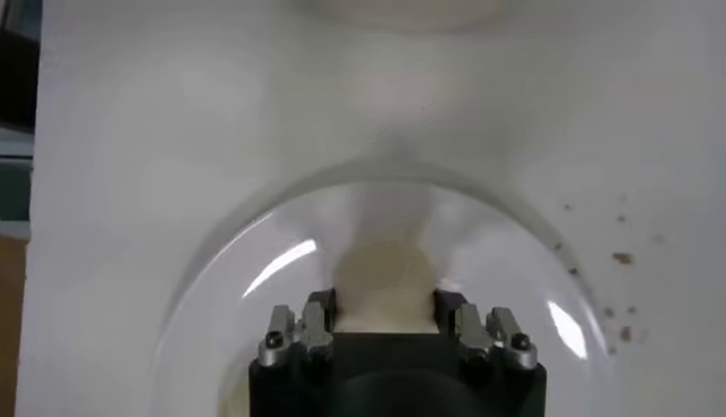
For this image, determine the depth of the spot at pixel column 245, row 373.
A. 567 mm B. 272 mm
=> B
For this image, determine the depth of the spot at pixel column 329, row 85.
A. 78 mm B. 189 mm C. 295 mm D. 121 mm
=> C
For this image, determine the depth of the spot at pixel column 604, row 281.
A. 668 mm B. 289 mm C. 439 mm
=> B
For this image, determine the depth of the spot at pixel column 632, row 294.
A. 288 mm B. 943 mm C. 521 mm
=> A
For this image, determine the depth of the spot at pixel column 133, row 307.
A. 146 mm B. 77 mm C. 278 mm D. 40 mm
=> C
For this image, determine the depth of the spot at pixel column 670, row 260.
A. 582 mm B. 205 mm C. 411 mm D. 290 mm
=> D
